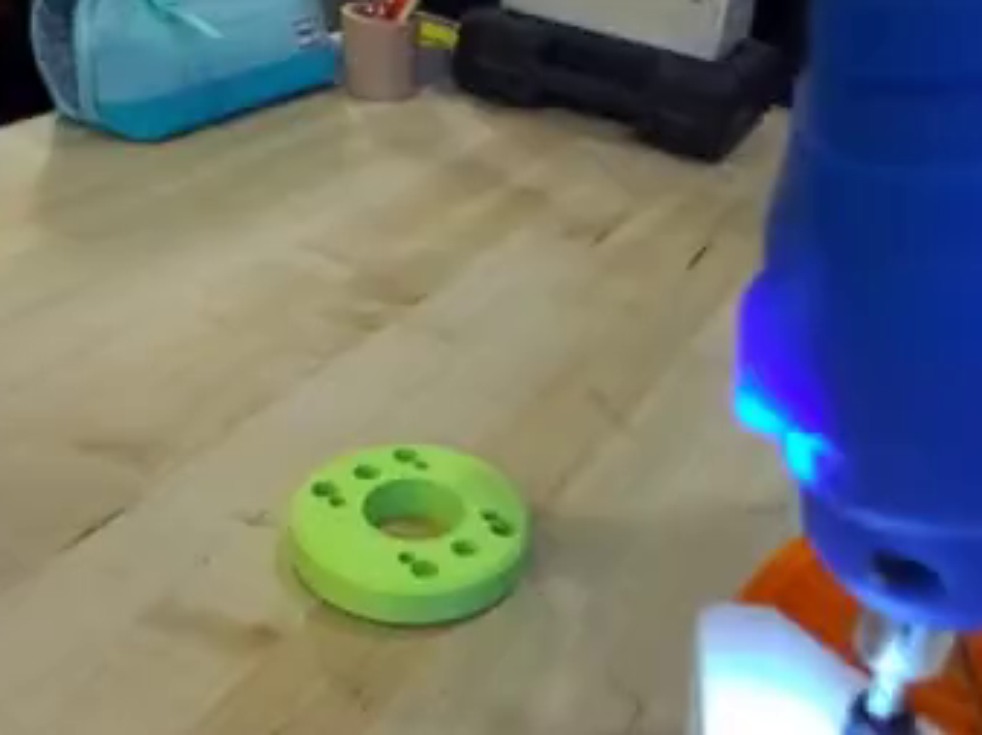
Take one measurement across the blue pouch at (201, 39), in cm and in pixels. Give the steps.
Physical size ≈ 20.6 cm
Edges: (38, 60), (324, 25)
Size in pixels = √((324 − 38)² + (60 − 25)²) = 288 px
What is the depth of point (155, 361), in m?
0.488
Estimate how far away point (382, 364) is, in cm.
52.1
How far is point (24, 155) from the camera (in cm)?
63.8
